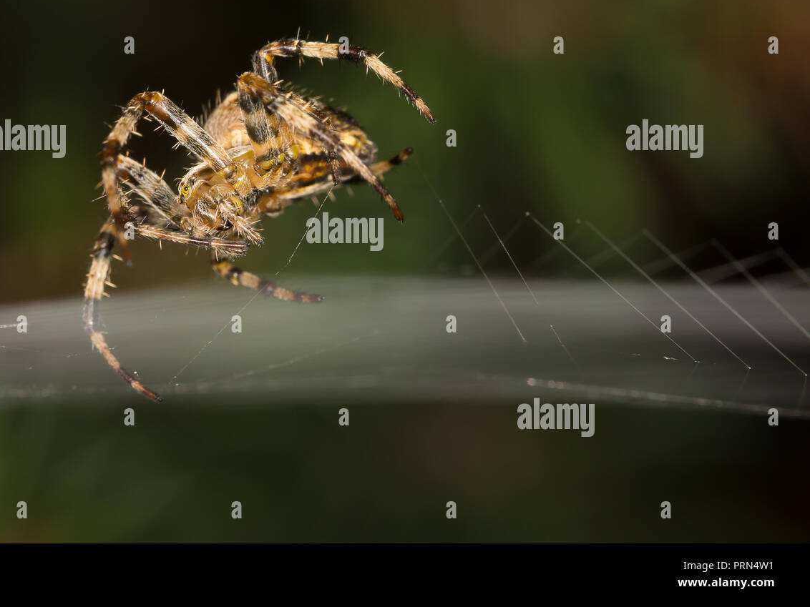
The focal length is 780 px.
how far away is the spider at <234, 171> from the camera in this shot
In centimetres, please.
Around 4.7 centimetres.

